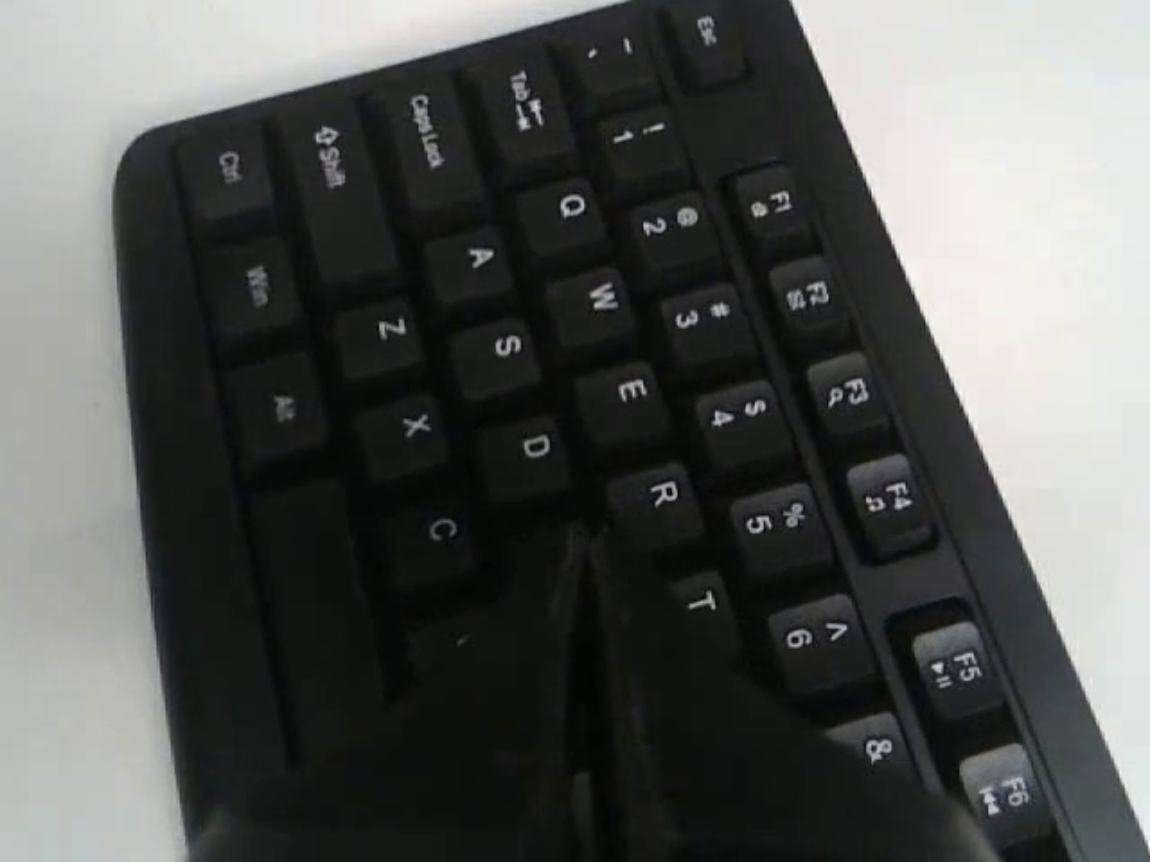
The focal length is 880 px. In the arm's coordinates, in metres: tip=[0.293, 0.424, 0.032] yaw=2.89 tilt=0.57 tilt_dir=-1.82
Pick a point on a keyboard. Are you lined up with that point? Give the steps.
Keyboard: pixel (453, 300)
Going straight down, the gripper lands at: (580, 631)
Gap right in the picture ≈ -0.023 m
Gap up in the picture ≈ 0.057 m
Picture right, in the arm's axes = (cos(yaw), sin(yaw)) = (cos(2.89), sin(2.89)) = (-0.969, 0.249)
Picture up, in the arm's axes = (-sin(yaw), cos(yaw)) = (-0.249, -0.969)
Move = gap right × picture right + gap up × picture up = -0.023 × (-0.969, 0.249) + 0.057 × (-0.249, -0.969) = (0.008, -0.061) m
New position = tip + move = (0.293, 0.424) + (0.008, -0.061) = (0.301, 0.363) m
Length of the move = √(0.008² + (-0.061)²) = 0.062 m
Lined up (within 0.02 m)? 0.062 ≥ 0.02, so no
